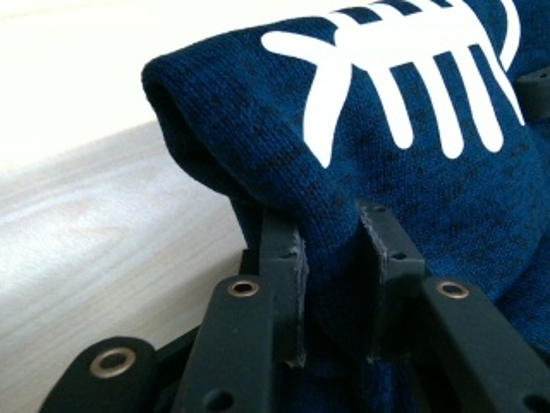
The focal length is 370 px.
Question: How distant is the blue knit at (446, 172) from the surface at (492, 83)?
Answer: They're about 5.9 centimeters apart.

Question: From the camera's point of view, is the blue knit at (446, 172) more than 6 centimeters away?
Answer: yep

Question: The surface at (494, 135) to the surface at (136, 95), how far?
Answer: My estimate is 18.4 centimeters.

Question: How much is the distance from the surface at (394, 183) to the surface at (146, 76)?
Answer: ~7.7 centimeters

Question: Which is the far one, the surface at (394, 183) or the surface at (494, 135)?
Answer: The surface at (494, 135) sits farther back.

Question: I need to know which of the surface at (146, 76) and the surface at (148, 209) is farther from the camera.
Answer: It's the surface at (148, 209).

